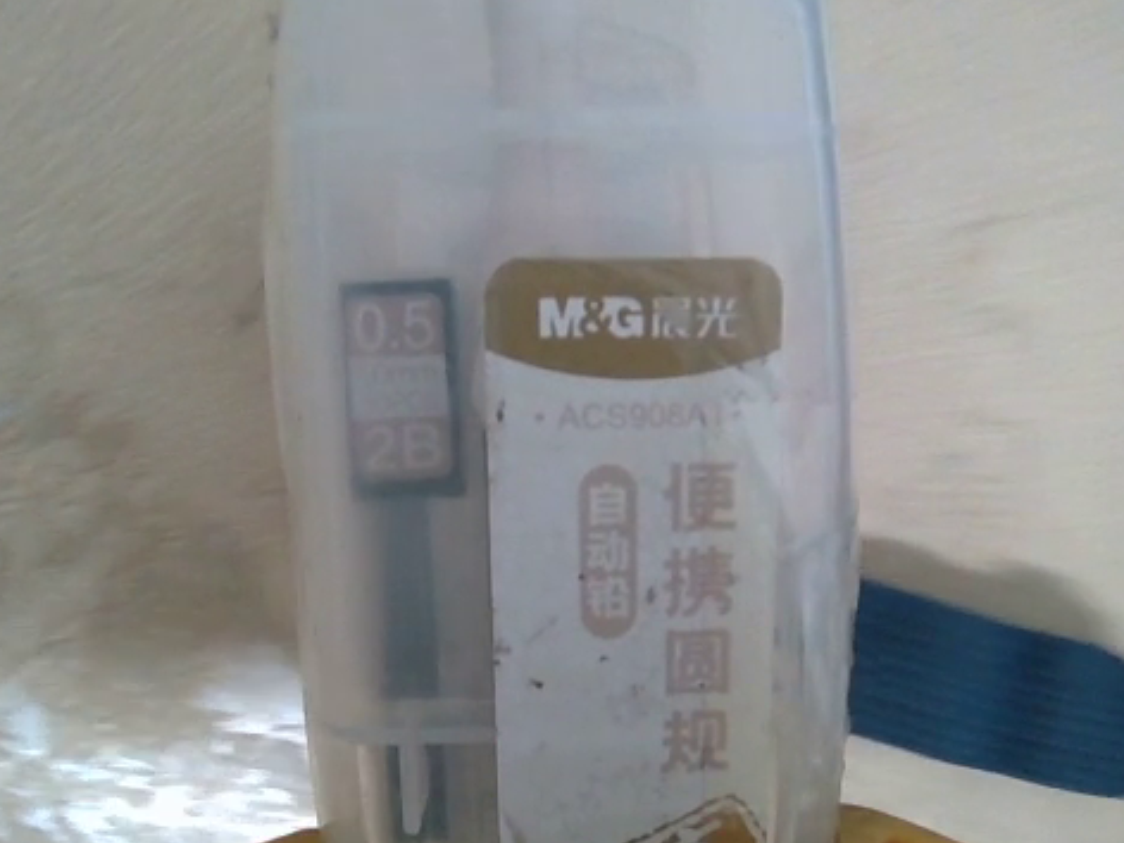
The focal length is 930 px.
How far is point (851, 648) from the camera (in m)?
0.148
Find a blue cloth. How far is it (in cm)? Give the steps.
Pixel: (963, 687)
Opposite edges: (1075, 788), (1113, 655)
Span in pixels = sqrt((1113 - 1075)^2 + (788 - 655)^2) = 138 px
Real span: about 2.5 cm
Depth = focal length * real span / span in pixels = 930 * 2.5 / 138 = 16.8 cm
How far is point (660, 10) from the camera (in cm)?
6.9
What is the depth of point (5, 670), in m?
0.115
